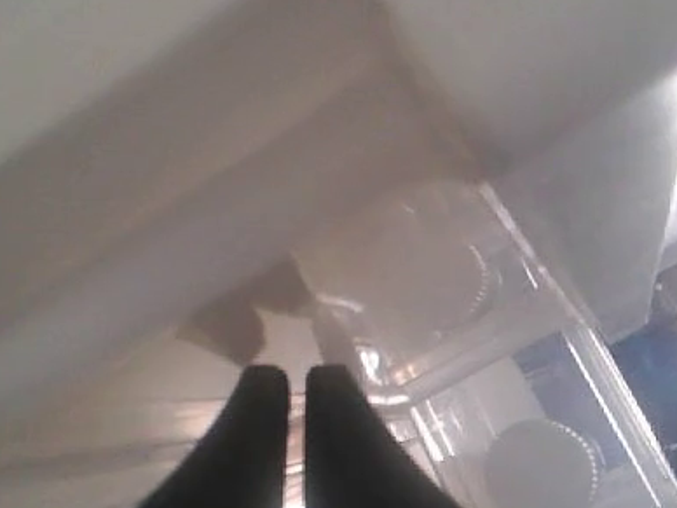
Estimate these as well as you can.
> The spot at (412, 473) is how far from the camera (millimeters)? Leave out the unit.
89
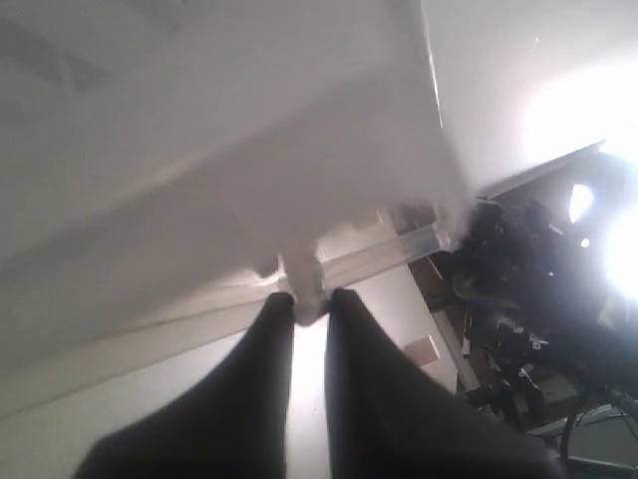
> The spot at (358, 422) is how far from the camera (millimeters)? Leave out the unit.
66
